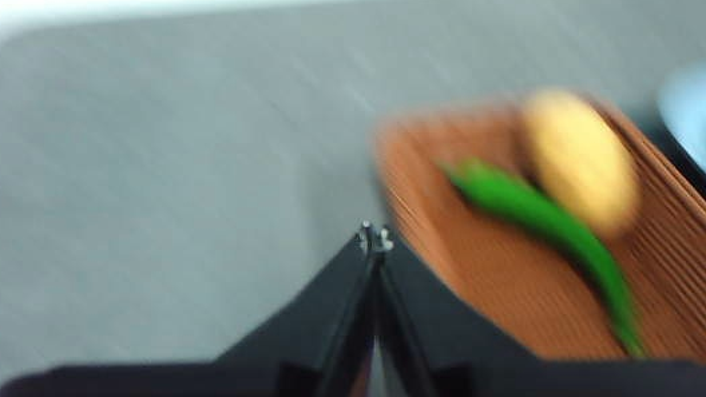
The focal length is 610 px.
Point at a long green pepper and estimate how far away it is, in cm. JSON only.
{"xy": [500, 194], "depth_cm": 42.8}
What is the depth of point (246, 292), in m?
0.410
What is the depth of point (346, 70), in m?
0.638
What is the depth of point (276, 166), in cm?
51.4
